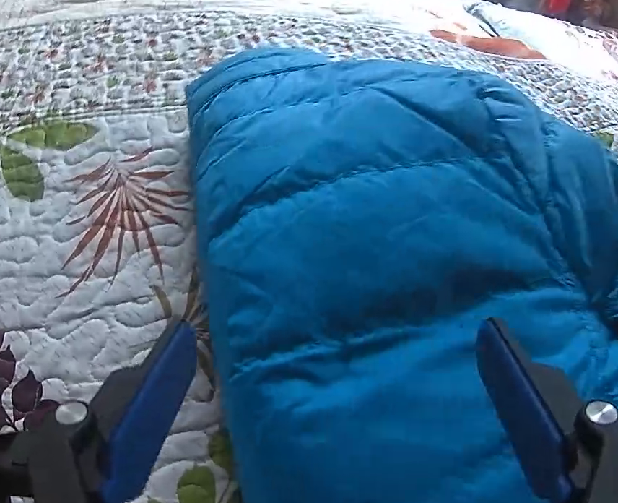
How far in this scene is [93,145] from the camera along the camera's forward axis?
0.314 meters

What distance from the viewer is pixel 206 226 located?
0.698 feet

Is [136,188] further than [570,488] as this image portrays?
Yes

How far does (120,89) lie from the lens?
351 mm

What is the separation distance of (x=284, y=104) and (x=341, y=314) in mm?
121

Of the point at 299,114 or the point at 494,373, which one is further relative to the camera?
the point at 299,114

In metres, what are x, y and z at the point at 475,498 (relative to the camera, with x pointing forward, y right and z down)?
(0.128, 0.055, 0.085)

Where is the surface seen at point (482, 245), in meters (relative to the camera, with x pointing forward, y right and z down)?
(0.174, 0.071, -0.002)

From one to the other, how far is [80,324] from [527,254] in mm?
246

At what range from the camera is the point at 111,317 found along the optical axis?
0.251 metres

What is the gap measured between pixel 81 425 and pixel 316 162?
152mm

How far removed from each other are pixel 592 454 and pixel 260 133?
0.637 ft

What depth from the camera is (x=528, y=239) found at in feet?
0.582

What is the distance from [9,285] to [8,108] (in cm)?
17.9

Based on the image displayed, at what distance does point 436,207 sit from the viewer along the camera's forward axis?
0.180 metres

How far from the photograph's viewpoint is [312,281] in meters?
0.175

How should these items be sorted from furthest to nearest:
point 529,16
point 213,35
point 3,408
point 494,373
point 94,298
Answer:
point 529,16 → point 213,35 → point 94,298 → point 3,408 → point 494,373

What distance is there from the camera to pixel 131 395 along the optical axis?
84 mm

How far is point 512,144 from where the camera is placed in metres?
0.193

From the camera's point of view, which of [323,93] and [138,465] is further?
[323,93]

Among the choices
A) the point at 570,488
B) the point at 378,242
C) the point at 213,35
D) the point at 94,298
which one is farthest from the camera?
the point at 213,35

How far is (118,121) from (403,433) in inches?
12.40

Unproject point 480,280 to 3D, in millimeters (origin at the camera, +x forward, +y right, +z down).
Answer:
(171, 69, 12)
